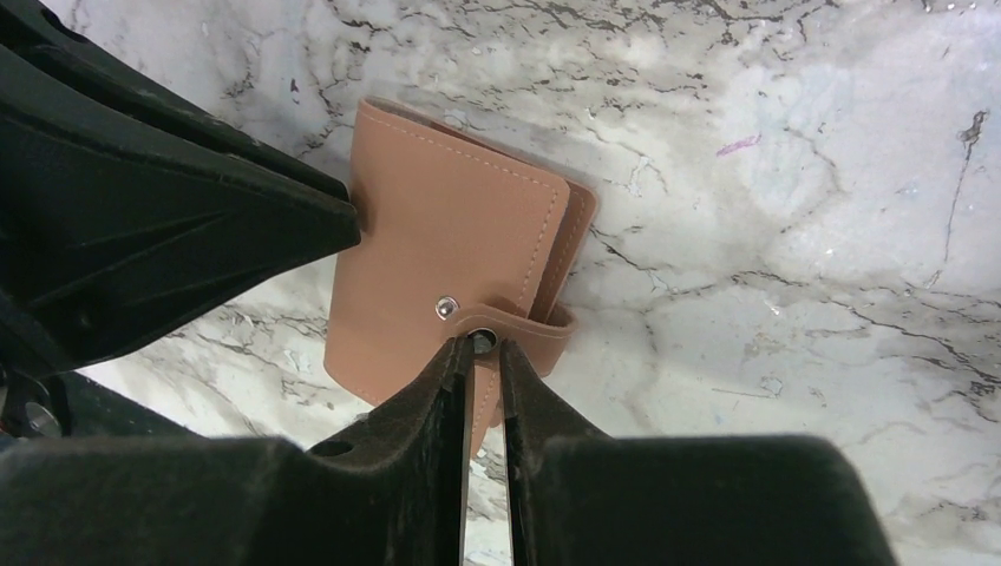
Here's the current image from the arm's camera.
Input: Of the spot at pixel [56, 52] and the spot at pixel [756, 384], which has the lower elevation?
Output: the spot at pixel [756, 384]
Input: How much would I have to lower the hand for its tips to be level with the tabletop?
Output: 35mm
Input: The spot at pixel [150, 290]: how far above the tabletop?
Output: 72mm
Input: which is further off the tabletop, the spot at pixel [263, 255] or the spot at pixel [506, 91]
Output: the spot at pixel [263, 255]
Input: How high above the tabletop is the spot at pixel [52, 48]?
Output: 70mm
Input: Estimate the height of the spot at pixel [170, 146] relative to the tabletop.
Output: 68mm
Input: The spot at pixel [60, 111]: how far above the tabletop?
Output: 85mm
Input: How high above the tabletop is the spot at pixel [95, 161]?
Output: 82mm
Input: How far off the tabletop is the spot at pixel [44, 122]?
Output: 89mm
